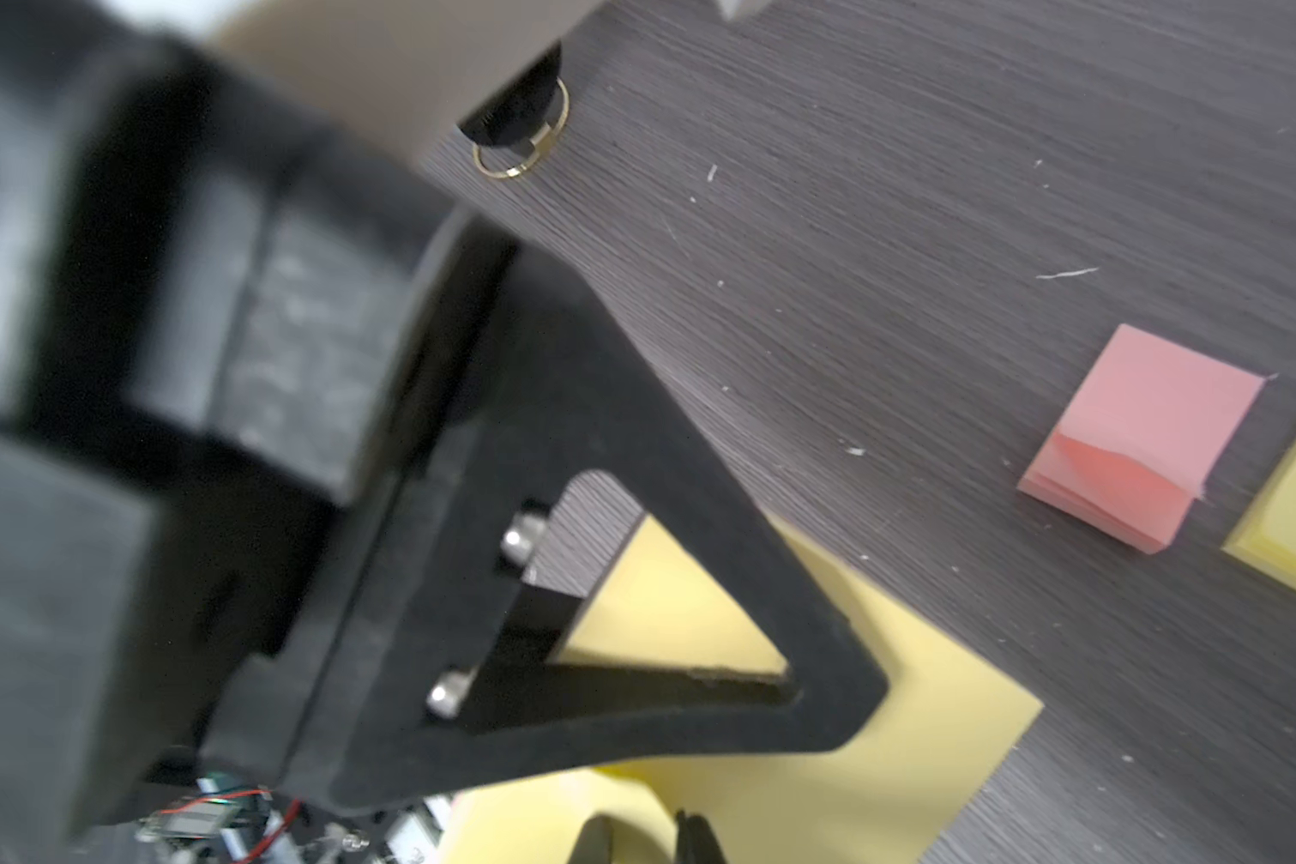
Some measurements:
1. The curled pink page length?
7.9 centimetres
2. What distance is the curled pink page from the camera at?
22.5 centimetres
